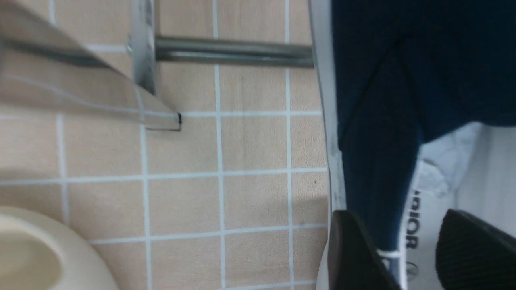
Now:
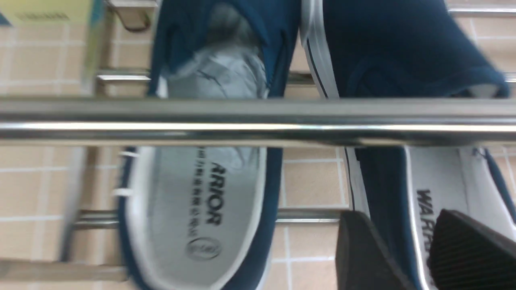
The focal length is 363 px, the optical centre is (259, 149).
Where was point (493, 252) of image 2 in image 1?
on the gripper
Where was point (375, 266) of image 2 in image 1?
on the gripper
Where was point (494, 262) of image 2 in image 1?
on the gripper
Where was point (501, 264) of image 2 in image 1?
on the gripper
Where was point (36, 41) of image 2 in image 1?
out of view
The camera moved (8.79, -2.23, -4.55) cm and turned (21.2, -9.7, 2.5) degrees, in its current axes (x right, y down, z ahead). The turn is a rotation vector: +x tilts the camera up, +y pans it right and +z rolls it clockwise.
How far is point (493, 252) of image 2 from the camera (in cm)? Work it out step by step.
In image 1: it moves with the camera, so can't triangulate
Estimated depth: about 9.3 cm
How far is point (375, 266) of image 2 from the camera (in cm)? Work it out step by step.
In image 1: it moves with the camera, so can't triangulate
Estimated depth: about 8.8 cm
